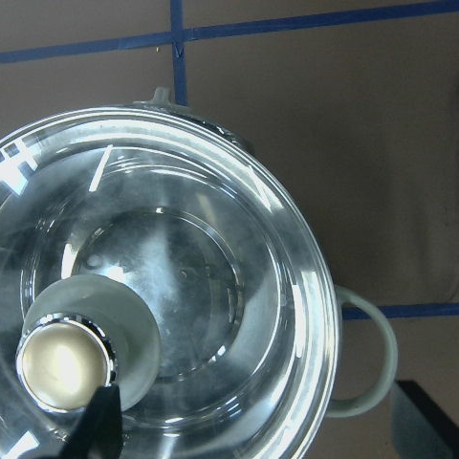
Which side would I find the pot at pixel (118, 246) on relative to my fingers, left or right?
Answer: left
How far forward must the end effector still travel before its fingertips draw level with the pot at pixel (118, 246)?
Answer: approximately 17.1 cm
